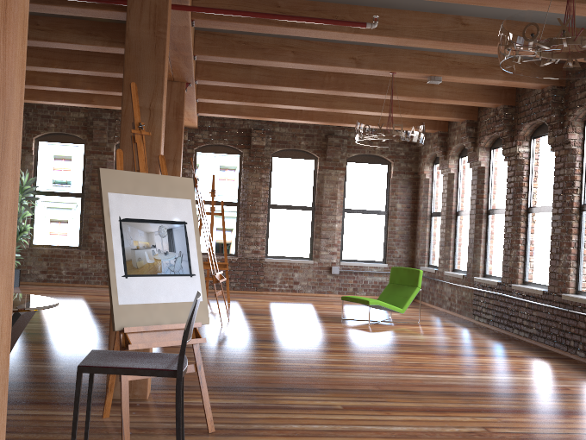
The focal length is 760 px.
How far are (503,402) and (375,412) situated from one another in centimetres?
120

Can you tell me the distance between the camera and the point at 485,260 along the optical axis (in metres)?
11.7

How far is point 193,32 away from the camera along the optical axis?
8.03 metres

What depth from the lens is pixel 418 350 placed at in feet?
27.6

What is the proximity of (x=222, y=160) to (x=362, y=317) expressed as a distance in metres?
4.98

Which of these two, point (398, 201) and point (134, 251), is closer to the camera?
point (134, 251)

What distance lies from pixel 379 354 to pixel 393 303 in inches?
120

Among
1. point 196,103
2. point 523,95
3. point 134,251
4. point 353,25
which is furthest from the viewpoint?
point 196,103

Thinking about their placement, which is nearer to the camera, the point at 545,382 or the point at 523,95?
the point at 545,382

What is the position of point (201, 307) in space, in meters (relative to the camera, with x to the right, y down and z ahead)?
(-0.57, 0.55, 4.80)

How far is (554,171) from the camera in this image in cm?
917

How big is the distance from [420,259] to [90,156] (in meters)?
6.55

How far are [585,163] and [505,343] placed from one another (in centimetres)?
239

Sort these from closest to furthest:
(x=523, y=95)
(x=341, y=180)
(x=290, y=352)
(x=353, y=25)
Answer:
(x=353, y=25)
(x=290, y=352)
(x=523, y=95)
(x=341, y=180)

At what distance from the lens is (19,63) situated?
4.37ft

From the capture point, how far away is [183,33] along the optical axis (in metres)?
7.35

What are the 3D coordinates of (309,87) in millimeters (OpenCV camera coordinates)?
(223, -1737, 10043)

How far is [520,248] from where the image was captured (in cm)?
1024

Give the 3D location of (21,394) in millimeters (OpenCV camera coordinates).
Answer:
(-1913, 1234, 5454)

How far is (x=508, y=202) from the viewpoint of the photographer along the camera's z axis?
10508 millimetres

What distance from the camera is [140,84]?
5.46m

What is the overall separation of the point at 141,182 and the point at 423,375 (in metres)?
3.48

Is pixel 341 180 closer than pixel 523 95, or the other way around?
pixel 523 95
